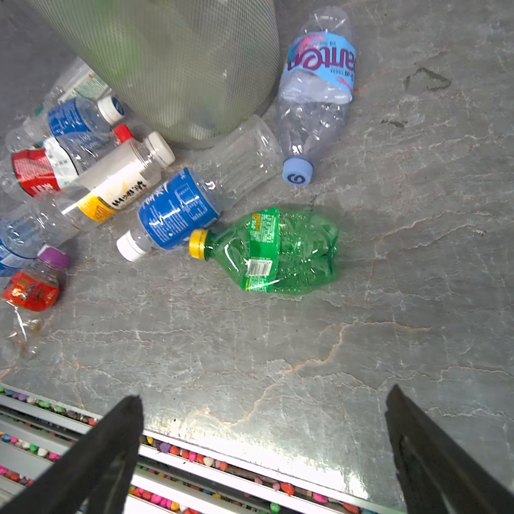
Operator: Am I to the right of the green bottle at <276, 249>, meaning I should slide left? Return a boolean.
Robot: False
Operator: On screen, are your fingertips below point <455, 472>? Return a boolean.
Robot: False
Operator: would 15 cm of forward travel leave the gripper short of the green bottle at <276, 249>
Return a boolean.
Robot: True
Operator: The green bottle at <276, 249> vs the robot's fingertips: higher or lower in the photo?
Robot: Higher
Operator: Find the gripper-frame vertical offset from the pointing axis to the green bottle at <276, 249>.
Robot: 4.7 cm down
